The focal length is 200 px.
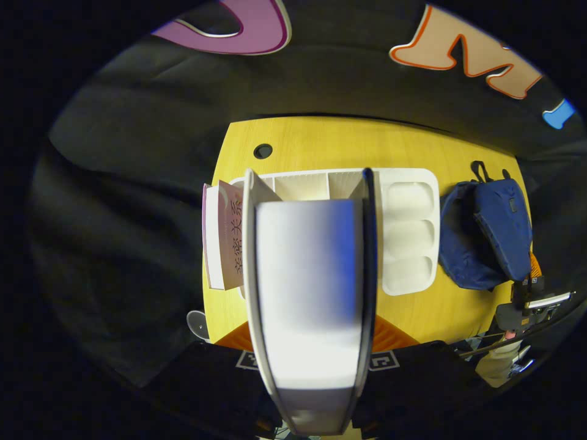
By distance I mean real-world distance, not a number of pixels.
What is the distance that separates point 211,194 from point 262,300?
8.32 inches

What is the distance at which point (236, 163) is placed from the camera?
0.495 m

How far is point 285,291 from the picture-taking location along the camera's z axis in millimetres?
70

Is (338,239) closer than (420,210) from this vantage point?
Yes

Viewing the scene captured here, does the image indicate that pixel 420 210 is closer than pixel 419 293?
Yes

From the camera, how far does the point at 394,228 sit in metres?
0.276

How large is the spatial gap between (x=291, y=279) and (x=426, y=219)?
0.930 ft

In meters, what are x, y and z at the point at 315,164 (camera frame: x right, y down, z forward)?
(0.053, -0.158, 0.466)

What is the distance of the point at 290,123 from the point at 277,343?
56.0 cm

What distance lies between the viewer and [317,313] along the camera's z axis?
6.7 cm

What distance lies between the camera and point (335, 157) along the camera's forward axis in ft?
1.510

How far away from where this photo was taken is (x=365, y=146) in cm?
45.2

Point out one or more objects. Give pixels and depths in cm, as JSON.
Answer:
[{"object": "bookshelf", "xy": [408, 183], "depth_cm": 26.7}, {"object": "book", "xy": [230, 236], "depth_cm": 24.8}, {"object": "yellow table", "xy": [323, 141], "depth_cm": 47.1}]

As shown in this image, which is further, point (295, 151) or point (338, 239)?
point (295, 151)

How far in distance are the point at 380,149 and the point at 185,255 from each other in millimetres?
853

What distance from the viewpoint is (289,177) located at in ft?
0.961

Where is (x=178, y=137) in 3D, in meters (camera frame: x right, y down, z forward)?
(-0.320, -0.251, 0.418)

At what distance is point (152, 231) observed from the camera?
57.2 centimetres
